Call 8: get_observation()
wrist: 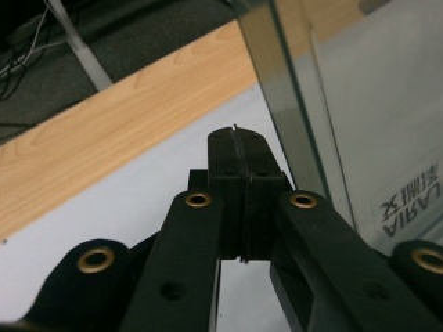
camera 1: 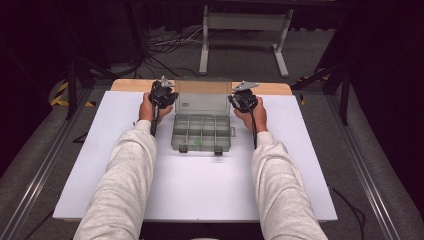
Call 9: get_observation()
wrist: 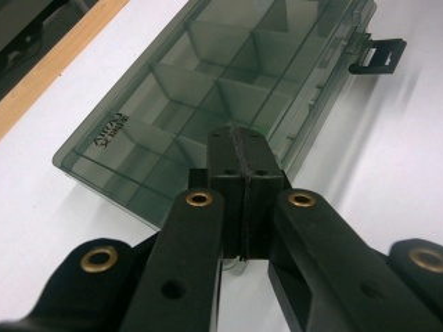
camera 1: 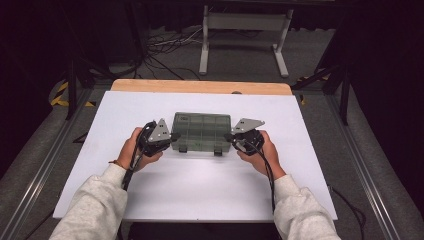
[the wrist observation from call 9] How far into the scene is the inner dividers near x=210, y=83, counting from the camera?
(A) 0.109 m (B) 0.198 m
(B)
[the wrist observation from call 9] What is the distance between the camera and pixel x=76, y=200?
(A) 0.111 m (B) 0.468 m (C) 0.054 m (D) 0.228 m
(D)
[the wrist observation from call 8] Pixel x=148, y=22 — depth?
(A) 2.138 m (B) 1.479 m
(B)
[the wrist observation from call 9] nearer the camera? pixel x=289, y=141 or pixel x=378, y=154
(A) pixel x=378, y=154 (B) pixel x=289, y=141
(B)
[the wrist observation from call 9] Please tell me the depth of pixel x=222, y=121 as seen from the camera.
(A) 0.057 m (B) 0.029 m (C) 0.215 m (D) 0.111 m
(C)
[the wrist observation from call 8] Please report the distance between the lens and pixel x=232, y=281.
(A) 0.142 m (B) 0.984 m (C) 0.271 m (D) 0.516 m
(A)
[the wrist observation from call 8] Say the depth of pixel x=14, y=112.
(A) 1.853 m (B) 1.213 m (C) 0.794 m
(B)
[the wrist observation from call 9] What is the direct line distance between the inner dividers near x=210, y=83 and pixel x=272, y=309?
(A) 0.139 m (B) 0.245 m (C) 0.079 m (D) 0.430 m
(A)
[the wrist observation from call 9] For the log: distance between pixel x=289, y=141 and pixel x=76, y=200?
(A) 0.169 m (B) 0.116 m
(A)
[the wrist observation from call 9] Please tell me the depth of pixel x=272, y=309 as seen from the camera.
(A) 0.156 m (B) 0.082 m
(A)
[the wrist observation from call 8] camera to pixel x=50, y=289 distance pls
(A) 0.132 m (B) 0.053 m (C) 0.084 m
(B)
